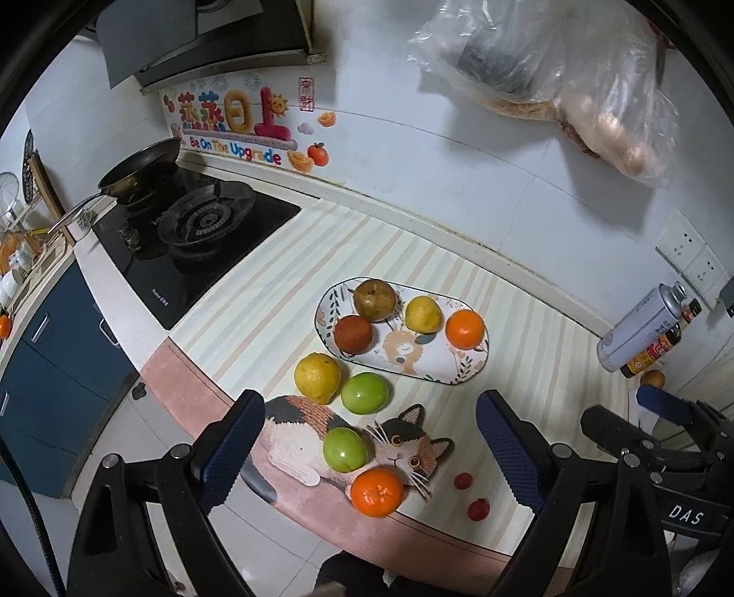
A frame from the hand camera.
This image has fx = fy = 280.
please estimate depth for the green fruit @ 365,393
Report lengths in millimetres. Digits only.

344

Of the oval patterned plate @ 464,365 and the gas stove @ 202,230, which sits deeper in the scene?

gas stove

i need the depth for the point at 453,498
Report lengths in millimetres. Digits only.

310

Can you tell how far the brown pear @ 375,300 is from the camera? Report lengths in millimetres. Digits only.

408

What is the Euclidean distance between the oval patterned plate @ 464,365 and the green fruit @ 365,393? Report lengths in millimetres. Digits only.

166

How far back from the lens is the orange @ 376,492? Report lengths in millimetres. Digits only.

275

